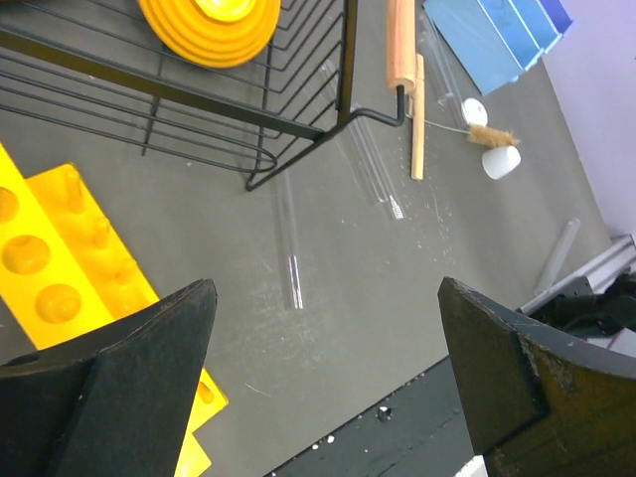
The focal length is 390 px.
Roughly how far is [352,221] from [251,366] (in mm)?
186

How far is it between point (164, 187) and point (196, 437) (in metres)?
0.213

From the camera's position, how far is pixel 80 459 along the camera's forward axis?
0.073 metres

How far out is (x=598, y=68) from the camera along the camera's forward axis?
705 mm

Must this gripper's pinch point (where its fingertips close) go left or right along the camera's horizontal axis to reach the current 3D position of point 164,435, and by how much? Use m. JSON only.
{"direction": "left", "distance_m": 0.044}

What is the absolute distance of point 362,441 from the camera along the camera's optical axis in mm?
383

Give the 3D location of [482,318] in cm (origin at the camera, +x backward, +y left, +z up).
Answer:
(-10.7, -4.4, -2.2)

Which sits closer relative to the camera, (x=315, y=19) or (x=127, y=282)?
(x=127, y=282)

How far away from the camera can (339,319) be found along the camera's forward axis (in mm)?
401

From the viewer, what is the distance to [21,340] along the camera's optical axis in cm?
27.2

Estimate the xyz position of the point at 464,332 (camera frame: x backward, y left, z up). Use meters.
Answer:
(-0.122, -0.045, -0.029)

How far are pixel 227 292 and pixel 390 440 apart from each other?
0.746ft

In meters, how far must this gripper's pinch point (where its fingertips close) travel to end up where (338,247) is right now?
0.270

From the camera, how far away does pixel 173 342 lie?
111mm

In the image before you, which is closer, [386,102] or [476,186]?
[386,102]

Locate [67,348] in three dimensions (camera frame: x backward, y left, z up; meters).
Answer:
(-0.083, 0.055, -0.024)

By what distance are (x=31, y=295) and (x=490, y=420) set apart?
0.229 meters

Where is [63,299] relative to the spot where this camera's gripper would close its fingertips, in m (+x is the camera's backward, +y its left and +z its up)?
(-0.067, 0.147, -0.015)

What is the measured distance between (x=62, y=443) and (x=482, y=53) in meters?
0.644

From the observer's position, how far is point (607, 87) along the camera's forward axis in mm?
704

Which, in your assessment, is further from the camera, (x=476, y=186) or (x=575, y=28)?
(x=575, y=28)

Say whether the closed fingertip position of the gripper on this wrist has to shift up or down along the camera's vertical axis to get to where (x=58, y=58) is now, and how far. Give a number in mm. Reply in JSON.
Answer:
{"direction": "up", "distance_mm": 107}

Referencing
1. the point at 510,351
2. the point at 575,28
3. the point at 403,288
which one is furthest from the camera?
the point at 575,28

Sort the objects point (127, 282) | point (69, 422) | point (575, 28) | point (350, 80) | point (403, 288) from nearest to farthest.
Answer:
1. point (69, 422)
2. point (350, 80)
3. point (127, 282)
4. point (403, 288)
5. point (575, 28)

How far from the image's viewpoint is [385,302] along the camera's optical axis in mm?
434

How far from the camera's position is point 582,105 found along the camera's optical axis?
0.740 metres

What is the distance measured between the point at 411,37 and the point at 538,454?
0.771 feet
